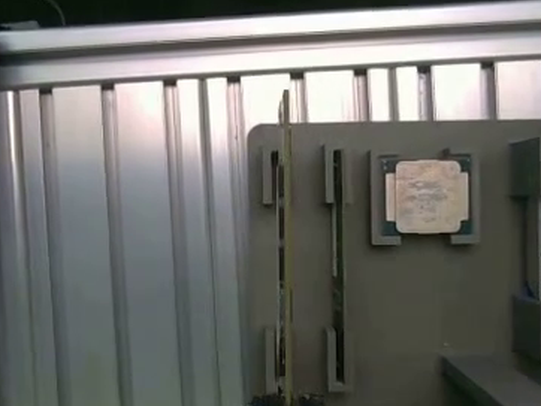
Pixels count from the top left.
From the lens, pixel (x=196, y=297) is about 0.371 metres away.
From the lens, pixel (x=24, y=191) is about 0.371 metres away.
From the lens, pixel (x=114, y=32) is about 0.370 metres away.
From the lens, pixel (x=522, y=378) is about 0.310 metres away.
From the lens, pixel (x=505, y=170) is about 0.366 metres away.
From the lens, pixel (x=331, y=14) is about 0.374 metres away.
